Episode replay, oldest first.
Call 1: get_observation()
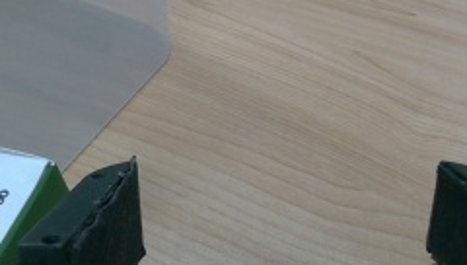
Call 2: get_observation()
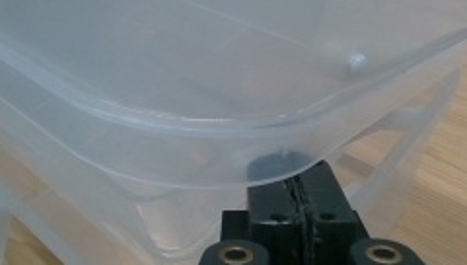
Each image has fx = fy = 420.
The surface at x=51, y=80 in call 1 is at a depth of 174 millimeters.
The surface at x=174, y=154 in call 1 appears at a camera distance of 205 millimeters.
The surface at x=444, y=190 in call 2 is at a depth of 263 millimeters.
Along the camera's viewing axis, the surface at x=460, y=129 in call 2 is 300 millimeters out.
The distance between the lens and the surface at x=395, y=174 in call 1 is 197 millimeters.
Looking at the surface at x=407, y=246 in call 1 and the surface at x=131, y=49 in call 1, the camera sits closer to the surface at x=407, y=246 in call 1.
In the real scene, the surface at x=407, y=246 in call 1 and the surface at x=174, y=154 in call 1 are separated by 113 millimeters, point to point.
